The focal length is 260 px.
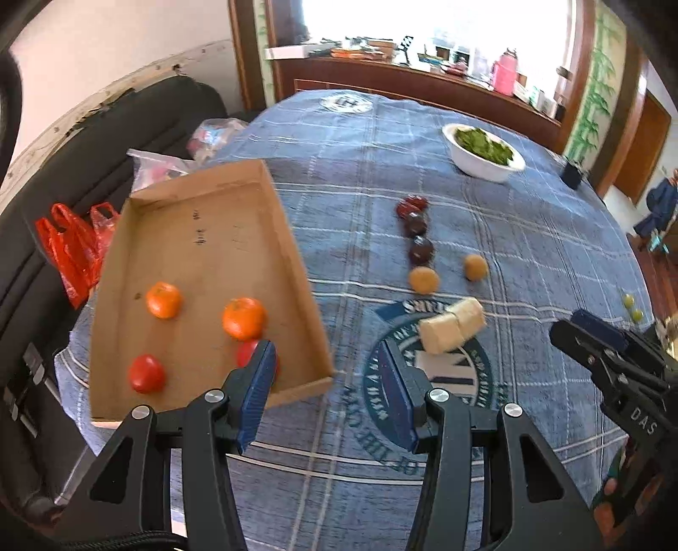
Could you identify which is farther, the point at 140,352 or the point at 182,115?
the point at 182,115

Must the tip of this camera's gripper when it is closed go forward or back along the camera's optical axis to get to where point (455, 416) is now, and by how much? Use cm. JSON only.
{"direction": "back", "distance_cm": 6.7}

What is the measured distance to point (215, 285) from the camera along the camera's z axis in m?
0.240

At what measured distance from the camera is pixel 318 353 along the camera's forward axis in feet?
0.640

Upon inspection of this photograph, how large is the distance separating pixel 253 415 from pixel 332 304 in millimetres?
161

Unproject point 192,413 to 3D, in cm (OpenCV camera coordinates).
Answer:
(-4.1, 4.1, 6.5)

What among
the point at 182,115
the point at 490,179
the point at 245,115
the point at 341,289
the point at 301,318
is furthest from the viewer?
the point at 245,115

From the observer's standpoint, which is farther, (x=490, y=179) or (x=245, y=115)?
(x=245, y=115)

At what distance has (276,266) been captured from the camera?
25.5 centimetres

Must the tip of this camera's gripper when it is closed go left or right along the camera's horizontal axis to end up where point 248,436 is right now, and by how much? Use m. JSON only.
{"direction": "left", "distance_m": 0.024}

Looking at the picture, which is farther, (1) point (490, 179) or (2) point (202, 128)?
(2) point (202, 128)

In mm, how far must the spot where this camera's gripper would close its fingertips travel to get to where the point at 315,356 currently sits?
73

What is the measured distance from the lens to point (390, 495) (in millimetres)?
134

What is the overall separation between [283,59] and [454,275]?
3.846 feet

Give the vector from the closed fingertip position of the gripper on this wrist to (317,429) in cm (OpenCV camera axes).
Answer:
(-0.6, 7.7, 4.0)

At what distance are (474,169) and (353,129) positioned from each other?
0.245 meters

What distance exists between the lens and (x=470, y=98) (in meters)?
0.594

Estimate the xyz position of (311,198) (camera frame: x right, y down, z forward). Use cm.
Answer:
(-1.9, -10.1, 32.4)

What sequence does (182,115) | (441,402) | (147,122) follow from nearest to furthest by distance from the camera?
(441,402), (147,122), (182,115)

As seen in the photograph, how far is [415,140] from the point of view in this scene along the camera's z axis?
1.407ft

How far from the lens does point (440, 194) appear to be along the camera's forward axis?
0.327 meters

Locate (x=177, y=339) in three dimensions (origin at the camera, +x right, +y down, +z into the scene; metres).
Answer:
(-0.133, 0.055, 0.204)

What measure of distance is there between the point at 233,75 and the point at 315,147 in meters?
1.294

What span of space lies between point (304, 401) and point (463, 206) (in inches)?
12.11

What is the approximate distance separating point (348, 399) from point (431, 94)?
0.908m

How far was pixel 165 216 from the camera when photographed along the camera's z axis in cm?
30.1

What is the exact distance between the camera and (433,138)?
43.7 centimetres
